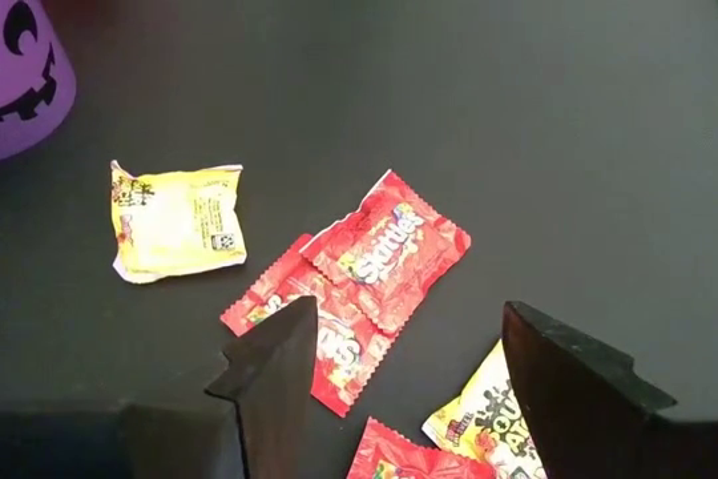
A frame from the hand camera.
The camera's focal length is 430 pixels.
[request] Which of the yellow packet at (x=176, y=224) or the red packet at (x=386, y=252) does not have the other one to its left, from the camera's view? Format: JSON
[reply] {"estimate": "the yellow packet"}
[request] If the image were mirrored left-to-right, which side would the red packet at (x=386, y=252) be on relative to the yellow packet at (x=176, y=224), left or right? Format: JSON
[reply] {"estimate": "left"}
